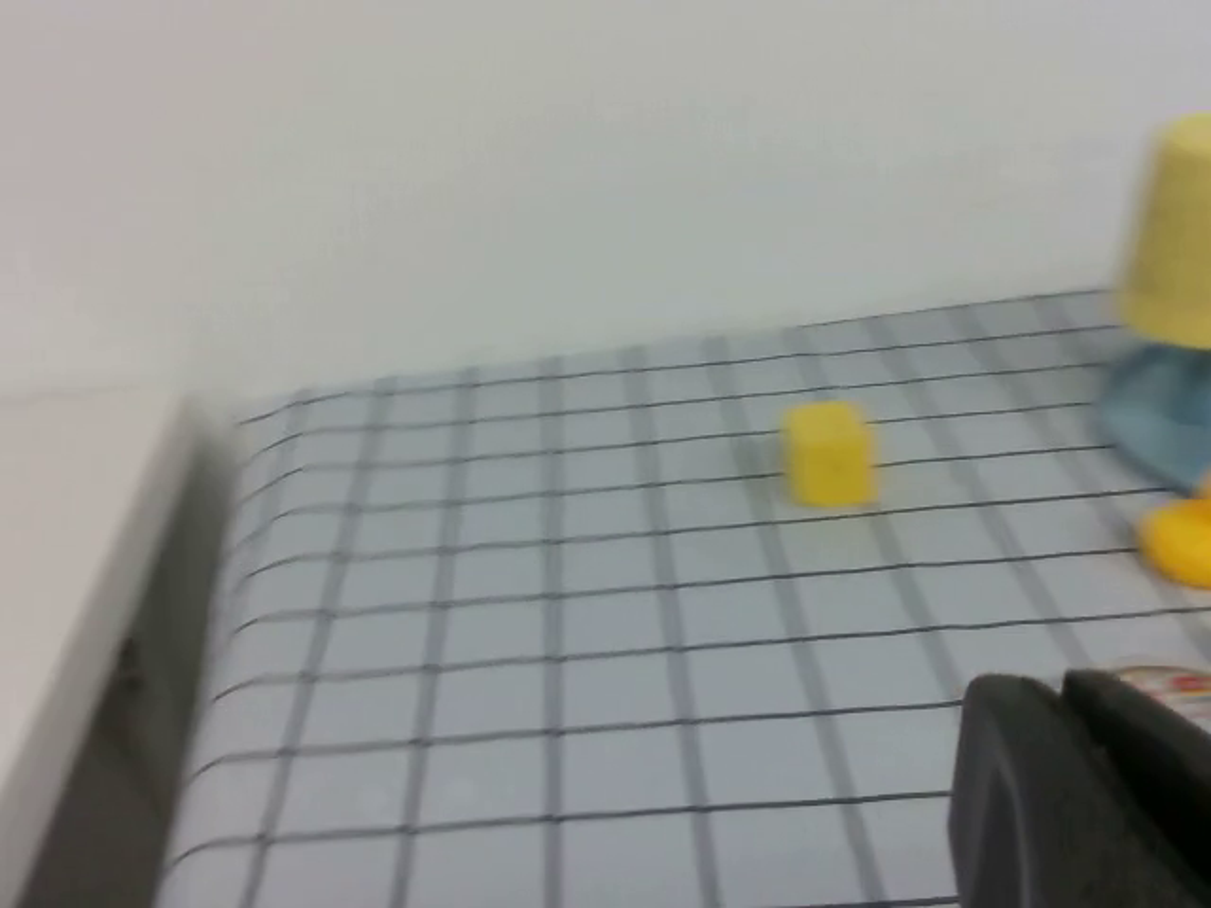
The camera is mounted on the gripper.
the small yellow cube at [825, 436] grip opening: 4 cm
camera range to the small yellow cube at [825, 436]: 51 cm
